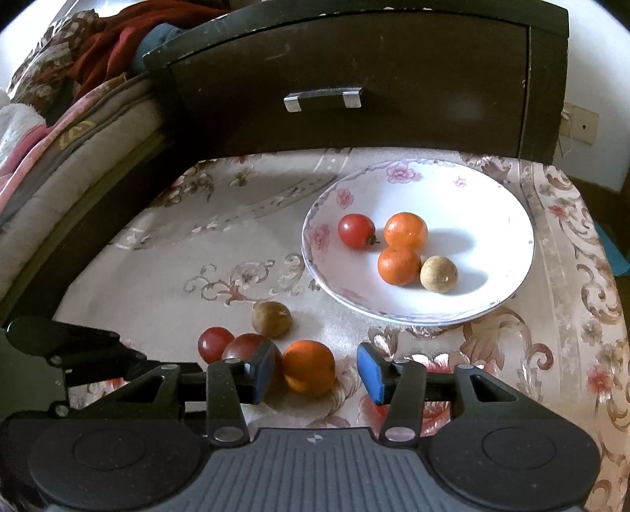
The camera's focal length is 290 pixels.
For a two-finger grasp, how wide is the red tomato at (357, 232)? Answer: 3.0 centimetres
Of the orange at (307, 361) and the white plate at (480, 226), which has the smaller depth? Answer: the orange
Let me know whether the orange at (307, 361) exceeds 1.5 centimetres in width. Answer: yes
